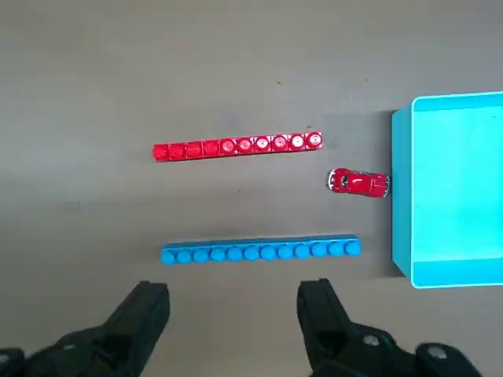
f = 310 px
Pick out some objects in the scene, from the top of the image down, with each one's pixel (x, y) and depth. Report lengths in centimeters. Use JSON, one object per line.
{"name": "red toy brick strip", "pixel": [309, 140], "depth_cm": 54.4}
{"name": "red toy car", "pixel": [340, 180], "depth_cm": 59.0}
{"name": "blue plastic bin", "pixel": [447, 190], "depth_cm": 58.7}
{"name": "blue toy brick strip", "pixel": [270, 249], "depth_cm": 56.6}

